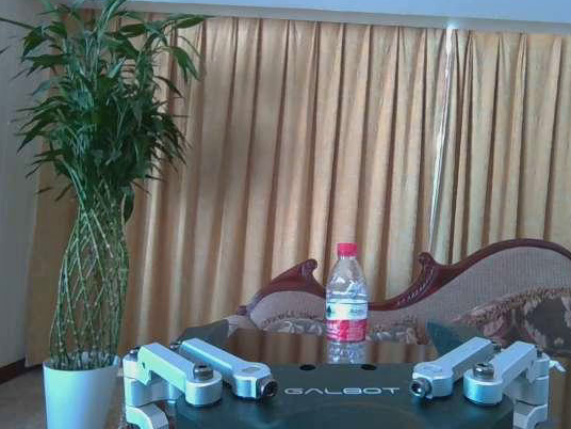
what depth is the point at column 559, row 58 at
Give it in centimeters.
254.6

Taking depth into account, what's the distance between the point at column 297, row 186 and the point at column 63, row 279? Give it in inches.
53.9

